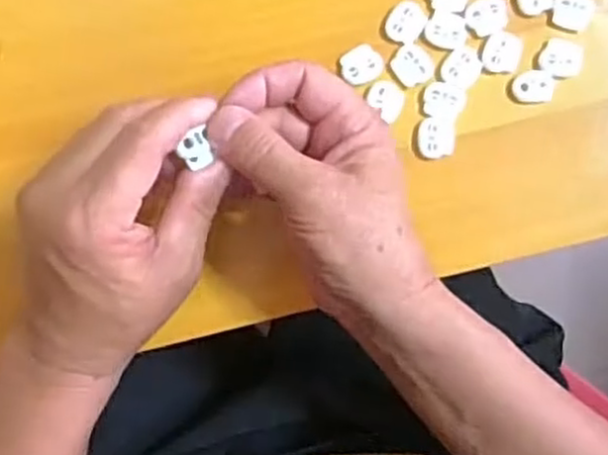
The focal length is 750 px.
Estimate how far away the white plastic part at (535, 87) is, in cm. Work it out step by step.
Edge pixels: (509, 87), (555, 87)
Real size: about 2.5 cm
Apparent size = 555 - 509 = 46 px
Distance = focal length * real size / apparent size = 750 * 2.5 / 46 = 40.8 cm
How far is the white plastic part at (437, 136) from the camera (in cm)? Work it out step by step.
Edge pixels: (435, 117), (435, 159)
Real size: about 2.3 cm
Apparent size = 159 - 117 = 42 px
Distance = focal length * real size / apparent size = 750 * 2.3 / 42 = 41.1 cm
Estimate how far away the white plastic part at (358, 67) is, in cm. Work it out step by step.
Edge pixels: (343, 79), (379, 53)
Real size: about 2.4 cm
Apparent size = sqrt((379 - 343)^2 + (79 - 53)^2) = 44 px
Distance = focal length * real size / apparent size = 750 * 2.4 / 44 = 40.9 cm
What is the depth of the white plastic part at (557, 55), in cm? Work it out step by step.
Edge pixels: (537, 58), (583, 58)
Real size: about 2.6 cm
Apparent size = 583 - 537 = 46 px
Distance = focal length * real size / apparent size = 750 * 2.6 / 46 = 42.4 cm
